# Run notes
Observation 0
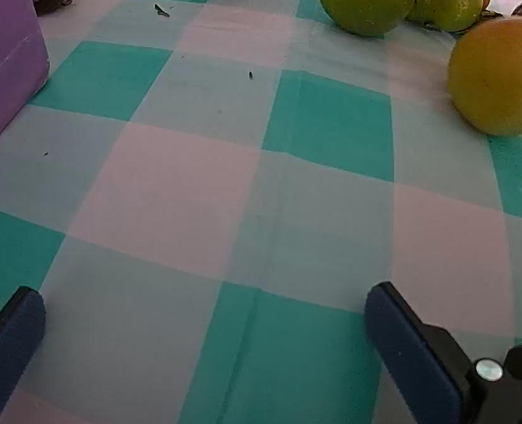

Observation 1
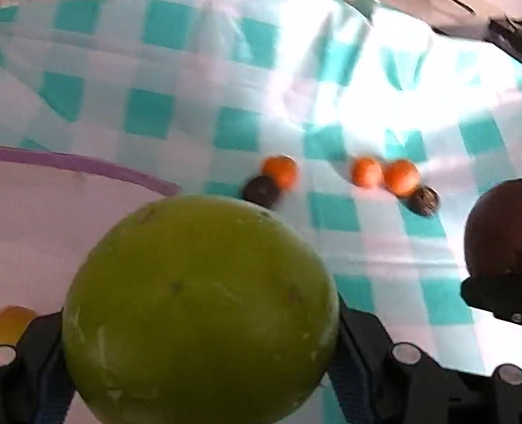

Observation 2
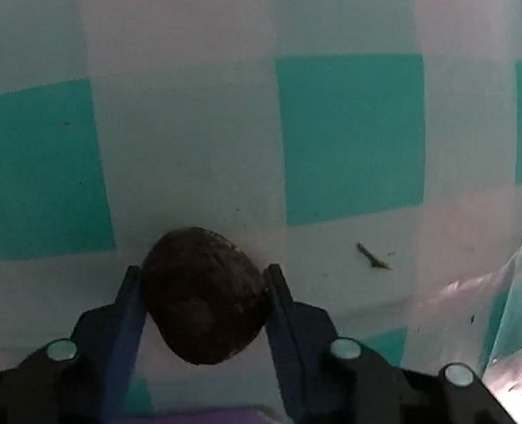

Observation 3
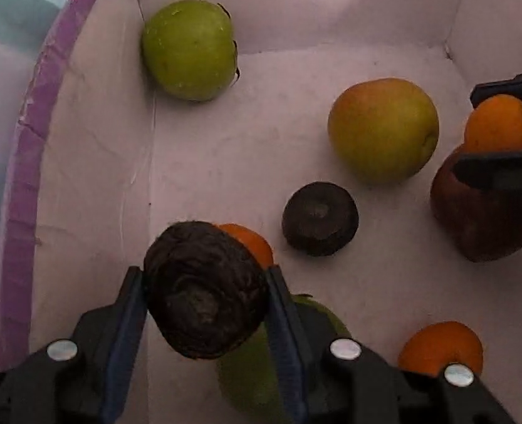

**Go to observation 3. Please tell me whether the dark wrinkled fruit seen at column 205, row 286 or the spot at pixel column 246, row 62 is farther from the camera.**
Of the two, the dark wrinkled fruit seen at column 205, row 286 and the spot at pixel column 246, row 62, the farther is the spot at pixel column 246, row 62.

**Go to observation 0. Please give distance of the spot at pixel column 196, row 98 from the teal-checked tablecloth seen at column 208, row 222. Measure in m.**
The distance separating the spot at pixel column 196, row 98 and the teal-checked tablecloth seen at column 208, row 222 is roughly 0.062 m.

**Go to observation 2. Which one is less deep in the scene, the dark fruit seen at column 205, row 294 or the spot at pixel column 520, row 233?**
Of the spot at pixel column 520, row 233 and the dark fruit seen at column 205, row 294, the one nearer the lens is the dark fruit seen at column 205, row 294.

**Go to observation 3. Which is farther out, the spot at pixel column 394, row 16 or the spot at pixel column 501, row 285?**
Depth comparison of the spot at pixel column 394, row 16 and the spot at pixel column 501, row 285: the farther is the spot at pixel column 394, row 16.

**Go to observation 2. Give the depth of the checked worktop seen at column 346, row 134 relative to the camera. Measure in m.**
The camera depth at the checked worktop seen at column 346, row 134 is 0.101 m.

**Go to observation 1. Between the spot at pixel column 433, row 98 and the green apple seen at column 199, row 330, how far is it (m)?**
Measured point to point, the green apple seen at column 199, row 330 and the spot at pixel column 433, row 98 are 0.511 m apart.

